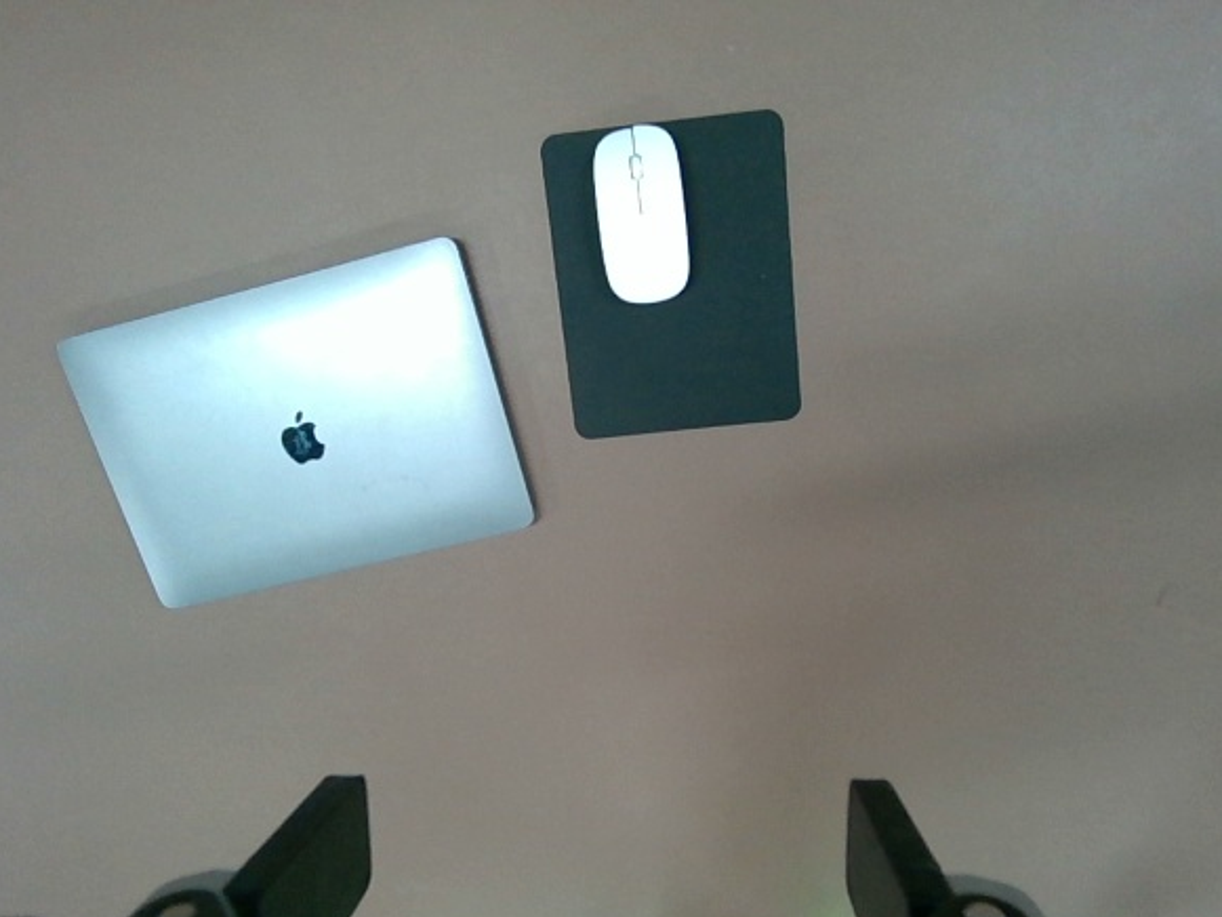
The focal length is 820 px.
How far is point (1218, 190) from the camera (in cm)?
54.9
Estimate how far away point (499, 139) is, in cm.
55.2
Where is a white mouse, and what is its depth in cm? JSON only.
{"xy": [636, 167], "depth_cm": 53.5}
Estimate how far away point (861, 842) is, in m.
0.142
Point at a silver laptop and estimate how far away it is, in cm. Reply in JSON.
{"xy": [295, 430], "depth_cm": 59.8}
